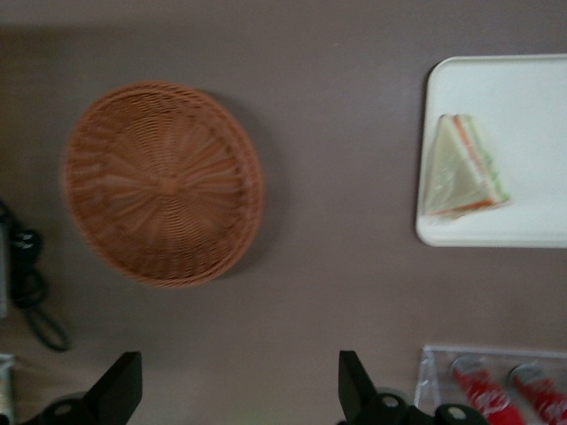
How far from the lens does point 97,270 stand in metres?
0.566

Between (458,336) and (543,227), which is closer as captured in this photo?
(543,227)

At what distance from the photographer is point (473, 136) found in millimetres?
480

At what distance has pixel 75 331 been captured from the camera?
1.940ft

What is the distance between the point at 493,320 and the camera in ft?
1.750

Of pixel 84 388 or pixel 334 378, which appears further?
pixel 84 388

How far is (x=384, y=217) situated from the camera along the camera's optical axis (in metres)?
0.515

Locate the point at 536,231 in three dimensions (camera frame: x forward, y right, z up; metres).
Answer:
(0.501, 0.367, -0.021)

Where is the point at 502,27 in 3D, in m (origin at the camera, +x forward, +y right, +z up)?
(0.455, 0.288, 0.252)

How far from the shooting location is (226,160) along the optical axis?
0.499 metres

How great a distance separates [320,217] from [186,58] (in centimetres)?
30.2

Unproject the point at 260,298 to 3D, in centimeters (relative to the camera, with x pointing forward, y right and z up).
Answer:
(55.5, -4.2, -13.2)

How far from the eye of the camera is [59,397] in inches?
24.46

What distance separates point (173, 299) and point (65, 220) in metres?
0.216

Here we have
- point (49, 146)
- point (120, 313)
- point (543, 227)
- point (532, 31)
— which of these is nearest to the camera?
point (532, 31)

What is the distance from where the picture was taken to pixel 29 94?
518 mm

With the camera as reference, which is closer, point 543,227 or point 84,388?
point 543,227

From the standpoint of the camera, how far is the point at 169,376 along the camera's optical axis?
1.954 ft

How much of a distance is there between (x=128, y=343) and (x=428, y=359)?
504mm

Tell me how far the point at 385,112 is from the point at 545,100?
8.38 inches

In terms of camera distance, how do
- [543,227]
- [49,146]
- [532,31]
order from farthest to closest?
1. [49,146]
2. [543,227]
3. [532,31]

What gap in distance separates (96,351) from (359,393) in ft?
2.046

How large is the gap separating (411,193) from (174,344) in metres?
0.459
